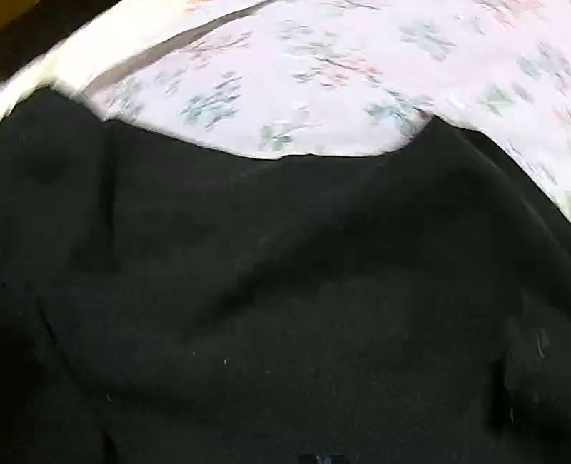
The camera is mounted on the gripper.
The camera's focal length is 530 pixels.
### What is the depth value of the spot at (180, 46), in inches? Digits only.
16.3

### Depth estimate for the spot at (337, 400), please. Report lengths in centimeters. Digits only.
18.4

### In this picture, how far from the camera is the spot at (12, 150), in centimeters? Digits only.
29.4

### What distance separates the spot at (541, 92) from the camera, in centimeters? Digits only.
28.6

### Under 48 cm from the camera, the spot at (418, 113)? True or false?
true

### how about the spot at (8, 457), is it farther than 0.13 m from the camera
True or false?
true

